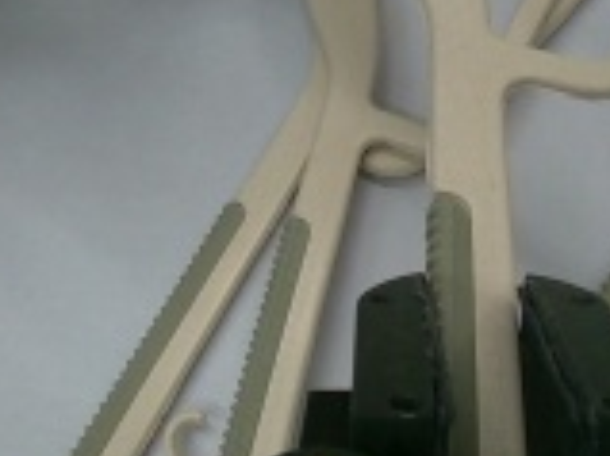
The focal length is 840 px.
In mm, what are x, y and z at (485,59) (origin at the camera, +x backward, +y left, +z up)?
(-103, -23, 21)

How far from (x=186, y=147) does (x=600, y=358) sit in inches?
5.17

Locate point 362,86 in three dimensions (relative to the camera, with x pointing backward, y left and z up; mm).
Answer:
(-182, -13, 30)

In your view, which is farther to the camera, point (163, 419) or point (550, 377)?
point (163, 419)

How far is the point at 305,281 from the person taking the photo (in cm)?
16.4

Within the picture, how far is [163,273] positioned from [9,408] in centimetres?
4.1

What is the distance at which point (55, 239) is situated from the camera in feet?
0.627

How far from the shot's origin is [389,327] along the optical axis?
0.087 metres

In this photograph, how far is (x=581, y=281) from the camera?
6.04 inches

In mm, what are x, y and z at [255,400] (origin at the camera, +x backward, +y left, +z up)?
(-159, 9, -33)

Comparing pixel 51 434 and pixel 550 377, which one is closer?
pixel 550 377

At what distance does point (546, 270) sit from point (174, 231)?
0.259ft

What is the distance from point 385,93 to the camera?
185mm

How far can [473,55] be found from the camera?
10.4 centimetres

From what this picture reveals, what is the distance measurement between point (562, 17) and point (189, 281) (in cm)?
9.8

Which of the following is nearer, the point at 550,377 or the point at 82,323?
the point at 550,377

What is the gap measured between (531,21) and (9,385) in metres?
0.135

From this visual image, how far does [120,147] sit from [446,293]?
0.122m

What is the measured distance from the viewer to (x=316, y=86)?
0.189 metres

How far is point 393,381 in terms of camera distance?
77mm

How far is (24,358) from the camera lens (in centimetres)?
18.0
